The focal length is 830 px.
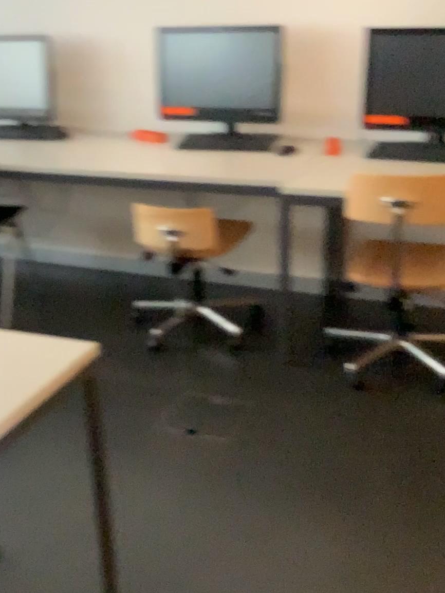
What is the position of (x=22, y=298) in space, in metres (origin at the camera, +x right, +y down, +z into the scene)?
(-1.00, 0.01, 4.13)

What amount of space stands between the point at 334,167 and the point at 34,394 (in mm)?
1817

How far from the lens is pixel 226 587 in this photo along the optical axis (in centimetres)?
216

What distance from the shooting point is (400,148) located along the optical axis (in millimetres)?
3411

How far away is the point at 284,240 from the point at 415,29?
1.09 meters

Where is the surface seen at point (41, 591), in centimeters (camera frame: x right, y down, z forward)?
(-48, 79, 215)

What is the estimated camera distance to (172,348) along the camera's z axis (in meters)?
3.57

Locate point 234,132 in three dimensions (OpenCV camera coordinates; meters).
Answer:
(0.05, -0.74, 3.85)

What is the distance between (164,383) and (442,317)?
1314 mm

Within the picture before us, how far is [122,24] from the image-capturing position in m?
4.02

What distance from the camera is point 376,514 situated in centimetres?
246

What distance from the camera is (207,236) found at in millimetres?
3488

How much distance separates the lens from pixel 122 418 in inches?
118

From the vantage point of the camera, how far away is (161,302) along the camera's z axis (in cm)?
396

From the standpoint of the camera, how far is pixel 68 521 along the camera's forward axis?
2.44 m

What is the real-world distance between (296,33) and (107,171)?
3.45ft

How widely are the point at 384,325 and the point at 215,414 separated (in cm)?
104
